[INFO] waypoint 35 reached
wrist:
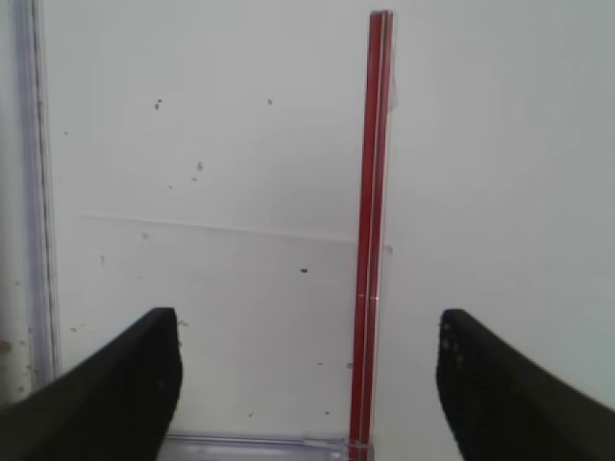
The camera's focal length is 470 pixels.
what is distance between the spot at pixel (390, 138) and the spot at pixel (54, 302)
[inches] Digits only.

7.4

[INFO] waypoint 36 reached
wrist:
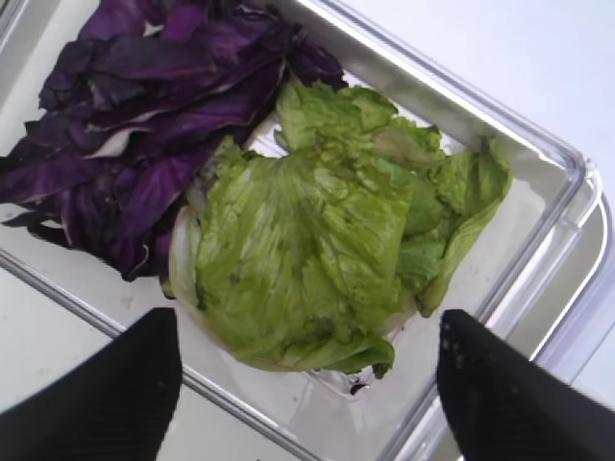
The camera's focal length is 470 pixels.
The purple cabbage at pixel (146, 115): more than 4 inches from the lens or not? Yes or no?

Yes

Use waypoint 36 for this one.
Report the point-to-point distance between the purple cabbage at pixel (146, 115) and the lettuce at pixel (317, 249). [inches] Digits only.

3.2

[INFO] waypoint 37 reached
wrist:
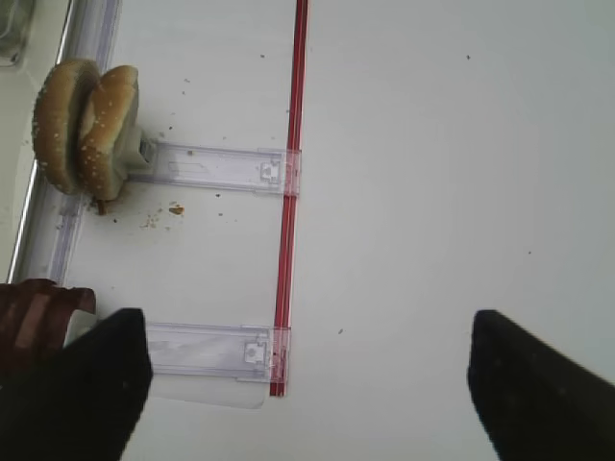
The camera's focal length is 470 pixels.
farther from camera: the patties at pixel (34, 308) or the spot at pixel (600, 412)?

patties at pixel (34, 308)

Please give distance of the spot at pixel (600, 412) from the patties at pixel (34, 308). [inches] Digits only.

11.5

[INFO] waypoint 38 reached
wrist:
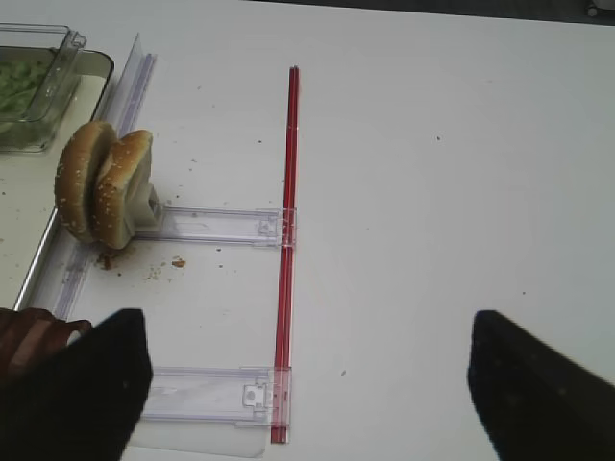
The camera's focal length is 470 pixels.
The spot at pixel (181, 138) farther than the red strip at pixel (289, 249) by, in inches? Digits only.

2.7

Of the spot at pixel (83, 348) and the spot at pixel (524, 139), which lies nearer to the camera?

spot at pixel (83, 348)

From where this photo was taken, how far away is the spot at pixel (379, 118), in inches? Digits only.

19.8

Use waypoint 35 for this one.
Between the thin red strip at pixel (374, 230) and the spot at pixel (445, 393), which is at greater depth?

thin red strip at pixel (374, 230)

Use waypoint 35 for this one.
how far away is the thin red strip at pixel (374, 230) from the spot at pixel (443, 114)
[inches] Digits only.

2.5

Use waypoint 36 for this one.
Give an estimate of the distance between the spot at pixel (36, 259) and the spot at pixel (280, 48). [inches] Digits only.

5.7

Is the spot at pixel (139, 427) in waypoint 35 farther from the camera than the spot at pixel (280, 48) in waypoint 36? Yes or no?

No

